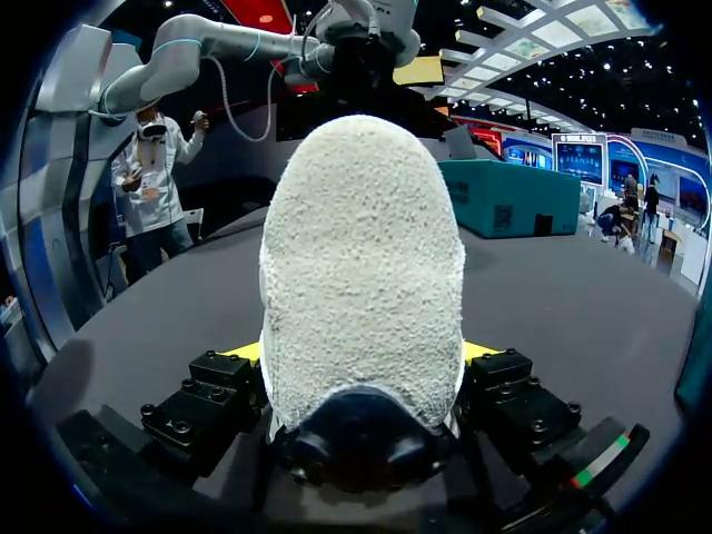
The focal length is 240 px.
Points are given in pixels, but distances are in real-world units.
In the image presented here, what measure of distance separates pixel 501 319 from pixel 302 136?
2.662 metres

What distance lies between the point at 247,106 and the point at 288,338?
3.021 m

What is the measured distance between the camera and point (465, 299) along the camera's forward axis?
208mm

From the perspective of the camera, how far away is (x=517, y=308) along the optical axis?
0.182 m

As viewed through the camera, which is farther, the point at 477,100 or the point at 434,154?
the point at 477,100

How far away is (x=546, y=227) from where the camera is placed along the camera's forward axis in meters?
0.379

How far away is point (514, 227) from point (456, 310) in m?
0.409

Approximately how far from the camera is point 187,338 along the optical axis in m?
0.158

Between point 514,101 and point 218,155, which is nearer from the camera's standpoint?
point 218,155

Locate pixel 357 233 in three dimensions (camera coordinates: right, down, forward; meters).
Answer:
(-0.001, -0.006, 0.065)

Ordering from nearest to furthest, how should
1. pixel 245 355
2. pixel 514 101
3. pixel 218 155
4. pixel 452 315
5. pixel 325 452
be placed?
pixel 325 452, pixel 452 315, pixel 245 355, pixel 218 155, pixel 514 101

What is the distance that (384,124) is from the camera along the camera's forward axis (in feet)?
0.223

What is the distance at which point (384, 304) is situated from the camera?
0.062 meters

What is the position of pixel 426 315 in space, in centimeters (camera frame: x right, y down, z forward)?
(1.8, 1.7, 6.3)

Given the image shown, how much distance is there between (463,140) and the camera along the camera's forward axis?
74.2 cm

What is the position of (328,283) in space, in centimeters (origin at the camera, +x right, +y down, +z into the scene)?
(-0.9, 0.7, 6.3)

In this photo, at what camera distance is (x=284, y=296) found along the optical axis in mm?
64

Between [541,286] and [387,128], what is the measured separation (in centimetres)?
25.6

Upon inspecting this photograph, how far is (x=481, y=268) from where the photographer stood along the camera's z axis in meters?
0.271

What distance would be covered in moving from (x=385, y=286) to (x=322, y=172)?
3.7 cm

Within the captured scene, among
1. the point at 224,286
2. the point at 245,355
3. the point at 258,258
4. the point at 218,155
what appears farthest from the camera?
the point at 218,155

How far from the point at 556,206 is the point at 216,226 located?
2.791 metres

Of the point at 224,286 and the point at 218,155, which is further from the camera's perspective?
the point at 218,155
